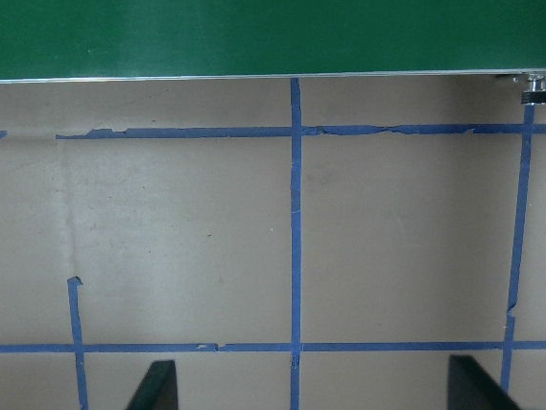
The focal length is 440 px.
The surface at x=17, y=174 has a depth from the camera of 47 centimetres.
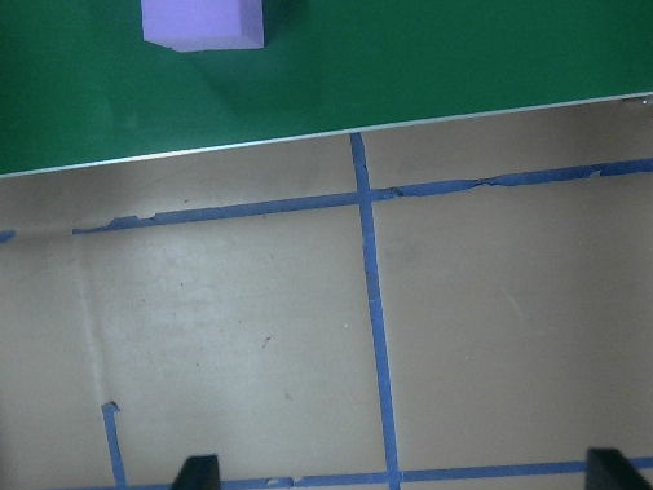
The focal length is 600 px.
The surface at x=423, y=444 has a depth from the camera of 50 centimetres.
